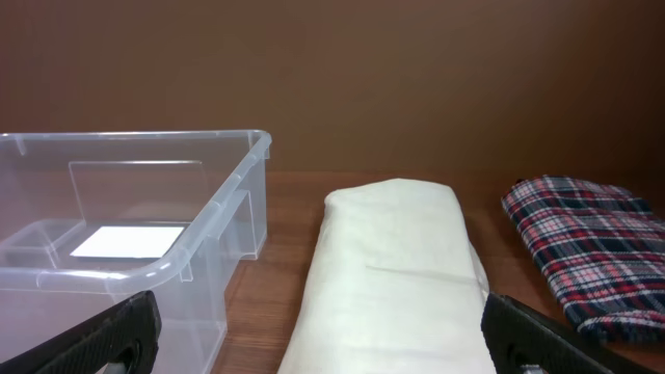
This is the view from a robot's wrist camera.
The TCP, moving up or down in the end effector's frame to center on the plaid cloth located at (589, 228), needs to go 124 mm down.
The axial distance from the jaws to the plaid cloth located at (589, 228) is 246 mm.
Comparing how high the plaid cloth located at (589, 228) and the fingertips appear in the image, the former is higher.
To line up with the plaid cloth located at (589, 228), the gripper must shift right.
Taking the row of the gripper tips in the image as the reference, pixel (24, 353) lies below it.
